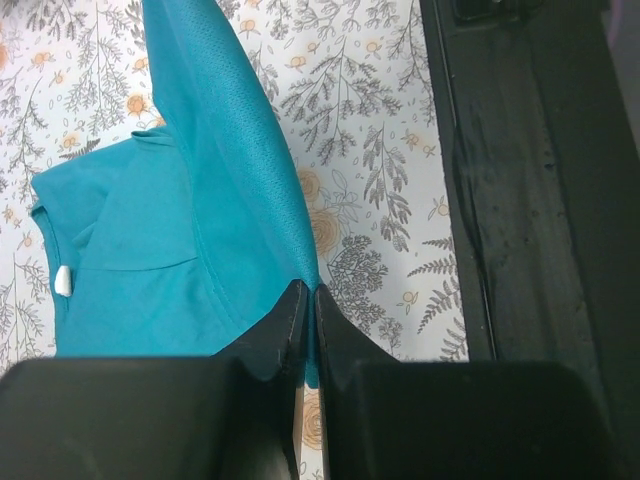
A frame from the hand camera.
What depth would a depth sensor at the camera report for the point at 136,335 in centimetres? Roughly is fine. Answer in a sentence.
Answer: Relative to the camera, the point at 136,335 sits at a depth of 33 cm.
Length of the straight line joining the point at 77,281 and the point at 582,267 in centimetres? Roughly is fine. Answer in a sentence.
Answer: The estimated distance from the point at 582,267 to the point at 77,281 is 41 cm.
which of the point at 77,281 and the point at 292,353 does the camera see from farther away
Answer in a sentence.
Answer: Between the point at 77,281 and the point at 292,353, the greater distance from the camera belongs to the point at 77,281.
